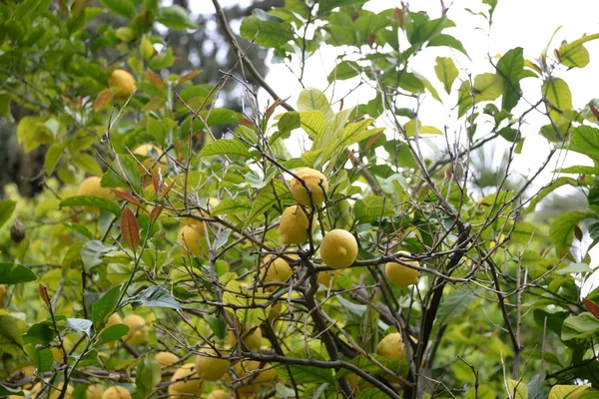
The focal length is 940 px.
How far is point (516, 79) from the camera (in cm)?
187.4
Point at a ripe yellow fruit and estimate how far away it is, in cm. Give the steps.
Location: (338, 248)
Edges: (338, 229), (338, 268)
Apparent size = 268 - 229 = 39 px
True size ≈ 5.7 cm
Distance from the camera = focal length * true size / apparent size = 940 * 5.7 / 39 = 137.4 cm
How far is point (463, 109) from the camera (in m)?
1.90
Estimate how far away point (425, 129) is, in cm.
199.5
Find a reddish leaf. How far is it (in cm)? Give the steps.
Location: (130, 228)
Edges: (125, 207), (134, 248)
Apparent size = sqrt((134 - 125)^2 + (248 - 207)^2) = 42 px
True size ≈ 6.7 cm
Distance from the camera = focal length * true size / apparent size = 940 * 6.7 / 42 = 150.0 cm
